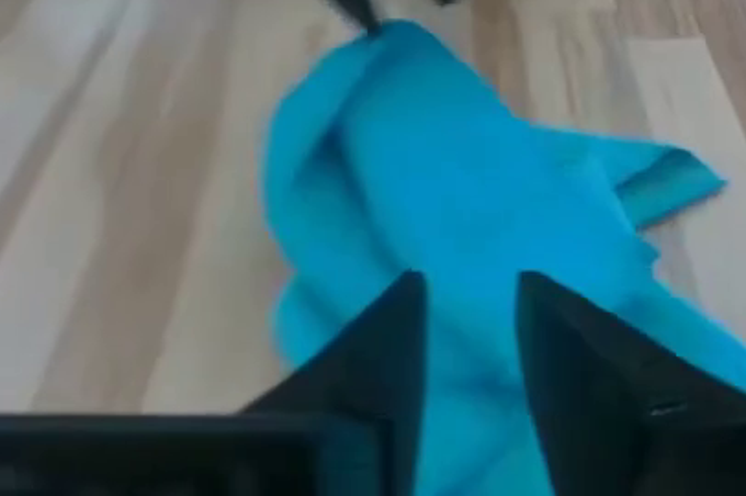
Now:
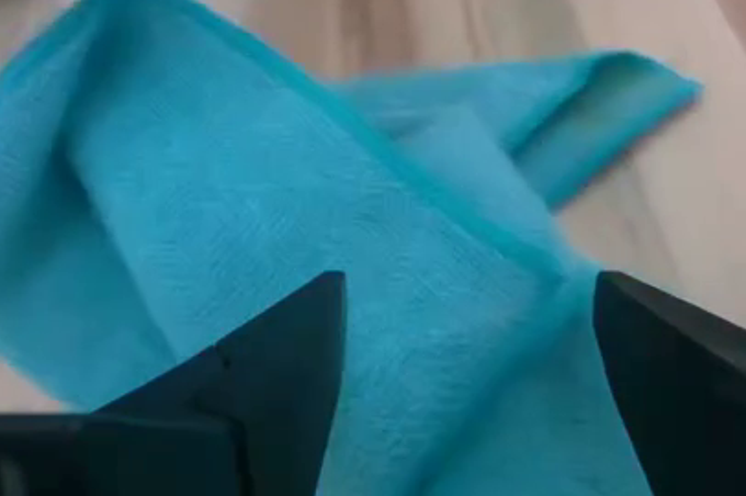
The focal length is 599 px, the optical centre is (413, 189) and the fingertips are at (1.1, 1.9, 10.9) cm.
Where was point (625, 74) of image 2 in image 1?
[682, 164]
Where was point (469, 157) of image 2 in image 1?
[596, 189]
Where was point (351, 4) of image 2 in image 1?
[484, 66]
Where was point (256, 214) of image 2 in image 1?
[462, 193]
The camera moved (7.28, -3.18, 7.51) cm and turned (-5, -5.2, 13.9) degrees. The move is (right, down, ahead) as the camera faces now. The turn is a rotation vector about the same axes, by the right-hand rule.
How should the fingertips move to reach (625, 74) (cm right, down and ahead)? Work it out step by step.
In image 1: (682, 164)
Lens distortion: small
Without the rotation = (682, 164) rotated by (5, 5.2, -13.9) degrees = (732, 35)
Disparity in x = 732 − 625 = 107 px
Pixels from centre = 732 − 413 = 319 px
Depth = (focal length × move right − pixels from centre × move ahead) ÷ disparity = (599 × 7.28 − 319 × 7.51) ÷ 107 = (4360.72 − 2395.69) ÷ 107 = 1965.03 ÷ 107 = 18.4 cm
Right of the camera = (x − centre x) × depth ÷ focal length = (625 − 413) × 18.4 ÷ 599 = 6.5 cm
Down from the camera = (y − centre y) × depth ÷ focal length = (74 − 189) × 18.4 ÷ 599 = -3.5 cm
From the fingertips = (right, down, depth) − fingertips = (6.5, -3.5, 18.4) − (1.1, 1.9, 10.9) = (5.4, -5.4, 7.5) cm
Between the fingers? no
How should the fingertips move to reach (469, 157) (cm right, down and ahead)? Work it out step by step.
In image 1: (596, 189)
Lens distortion: small
Without the rotation = (596, 189) rotated by (5, 5.2, -13.9) degrees = (646, 84)
Disparity in x = 646 − 469 = 177 px
Pixels from centre = 646 − 413 = 233 px
Depth = (focal length × move right − pixels from centre × move ahead) ÷ disparity = (599 × 7.28 − 233 × 7.51) ÷ 177 = (4360.72 − 1749.83) ÷ 177 = 2610.89 ÷ 177 = 14.8 cm
Right of the camera = (x − centre x) × depth ÷ focal length = (469 − 413) × 14.8 ÷ 599 = 1.4 cm
Down from the camera = (y − centre y) × depth ÷ focal length = (157 − 189) × 14.8 ÷ 599 = -0.8 cm
From the fingertips = (right, down, depth) − fingertips = (1.4, -0.8, 14.8) − (1.1, 1.9, 10.9) = (0.3, -2.7, 3.9) cm
Between the fingers? no
